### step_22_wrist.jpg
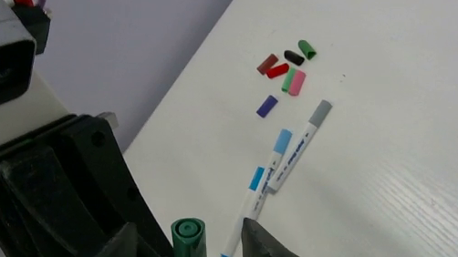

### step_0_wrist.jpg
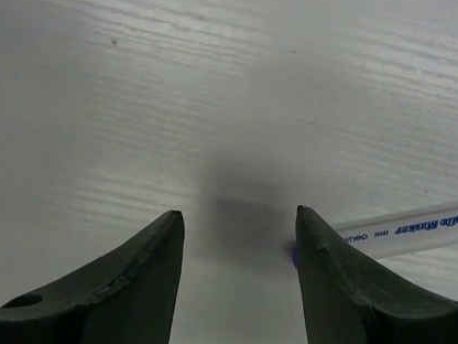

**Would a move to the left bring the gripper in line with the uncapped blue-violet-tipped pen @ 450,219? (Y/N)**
N

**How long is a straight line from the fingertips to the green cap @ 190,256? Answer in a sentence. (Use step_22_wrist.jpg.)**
Measured at the fingertips, my distance to the green cap @ 190,256 is 1.2 centimeters.

